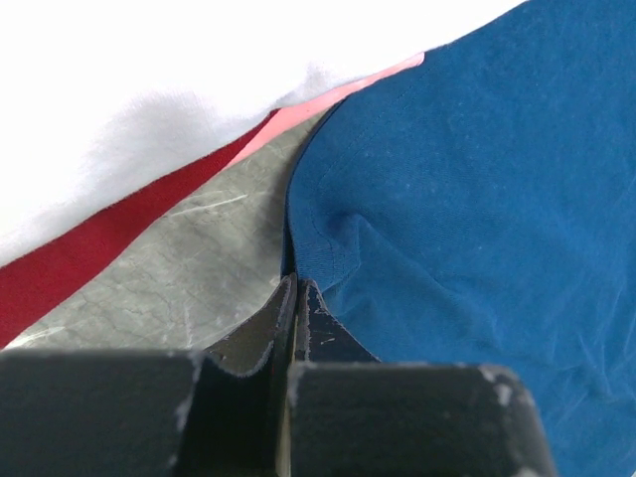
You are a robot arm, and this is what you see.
[INFO] depth to the surface at column 330, row 211 (centimeters): 20.6
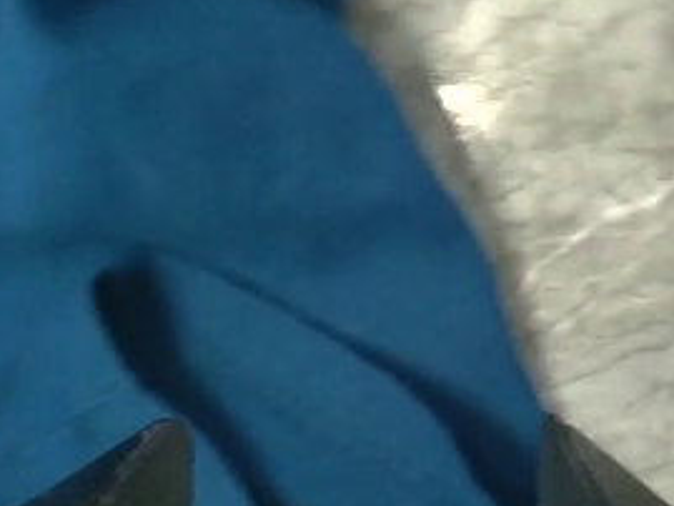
[INFO] depth to the surface at column 176, row 106 (centimeters): 20.0
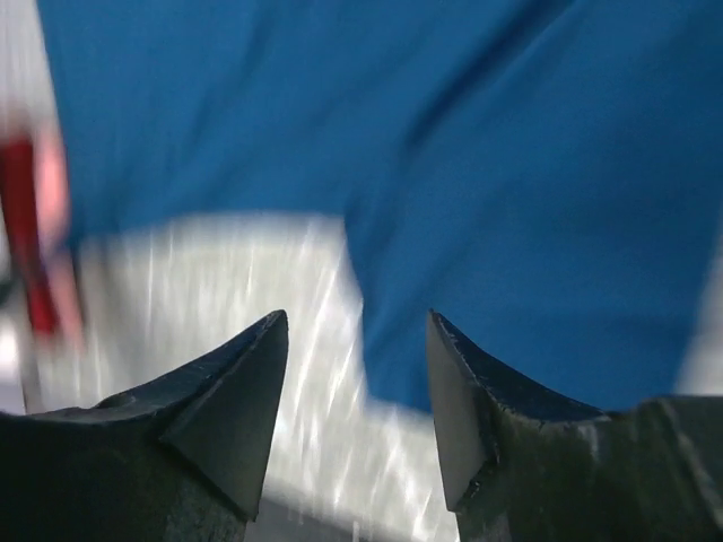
[INFO] depth to the surface at column 627, row 393 (centimeters): 20.1
